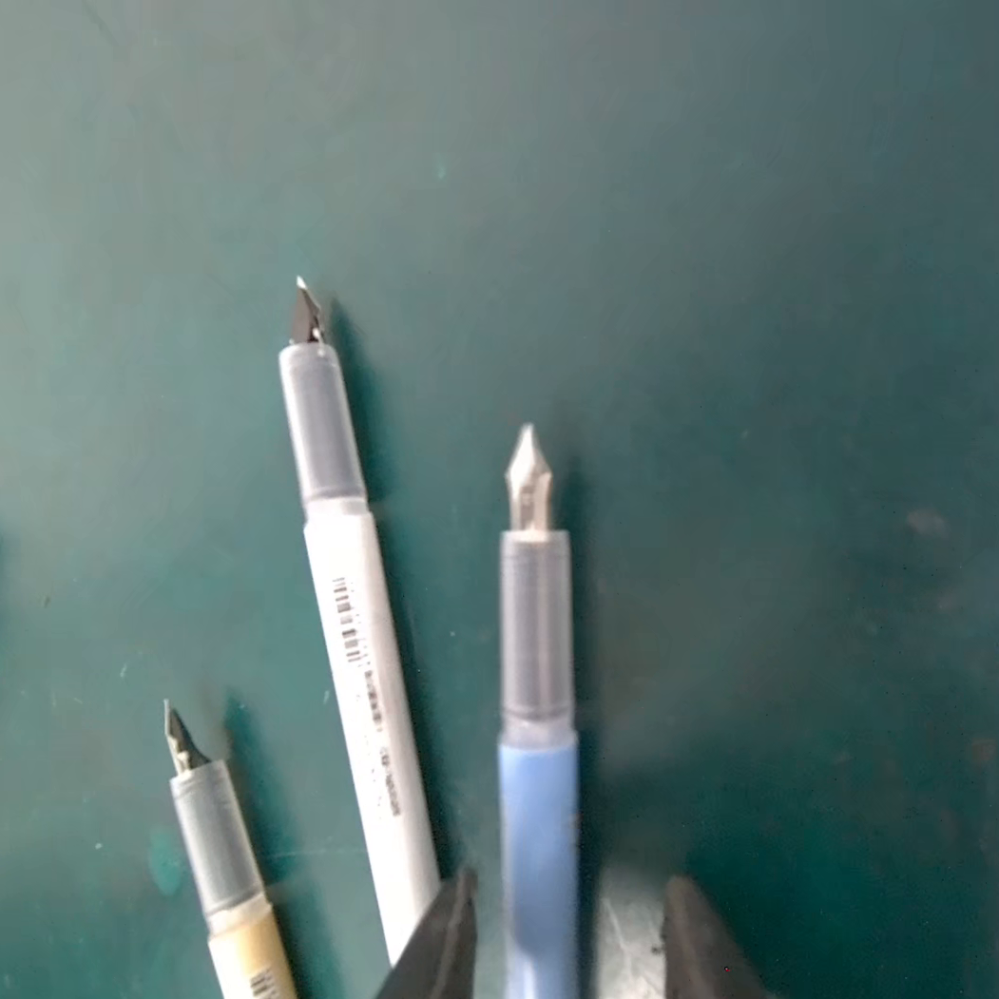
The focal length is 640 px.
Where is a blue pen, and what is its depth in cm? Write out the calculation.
Location: (539, 839)
Opposite edges: (499, 782), (578, 781)
Span in pixels = √((578 − 499)² + (782 − 781)²) = 79 px
Real span ≈ 1.3 cm
Distance from the camera = focal length × real span / span in pixels = 640 × 1.3 / 79 = 10.5 cm
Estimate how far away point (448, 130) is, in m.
0.11
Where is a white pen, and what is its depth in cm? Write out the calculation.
Location: (360, 643)
Opposite edges: (321, 625), (391, 612)
Span in pixels = √((391 − 321)² + (625 − 612)²) = 71 px
Real span ≈ 1.2 cm
Distance from the camera = focal length × real span / span in pixels = 640 × 1.2 / 71 = 10.8 cm
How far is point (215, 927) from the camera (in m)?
0.13
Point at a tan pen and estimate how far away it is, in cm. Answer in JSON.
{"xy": [237, 918], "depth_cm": 12.7}
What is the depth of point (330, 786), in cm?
12.8
